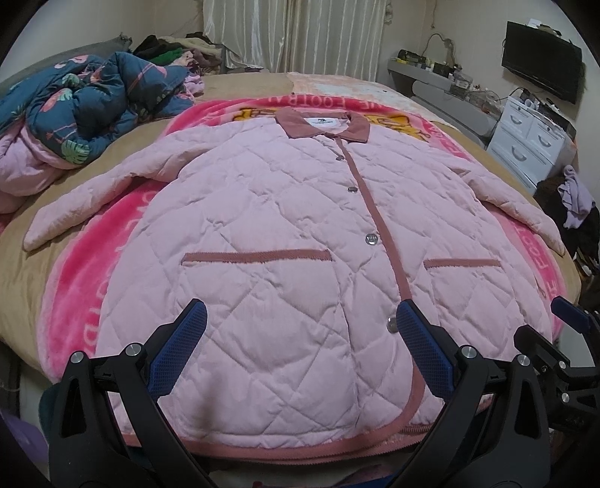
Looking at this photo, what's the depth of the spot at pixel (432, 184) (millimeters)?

353 mm

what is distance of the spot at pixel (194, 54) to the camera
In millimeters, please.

1463 mm

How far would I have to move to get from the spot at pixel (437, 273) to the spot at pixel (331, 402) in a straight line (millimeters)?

167 mm

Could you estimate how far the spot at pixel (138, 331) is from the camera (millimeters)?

150 mm

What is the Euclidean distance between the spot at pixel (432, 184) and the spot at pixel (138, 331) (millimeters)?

458 mm

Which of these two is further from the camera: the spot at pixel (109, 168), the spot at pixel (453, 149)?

the spot at pixel (453, 149)

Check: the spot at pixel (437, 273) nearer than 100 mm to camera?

no

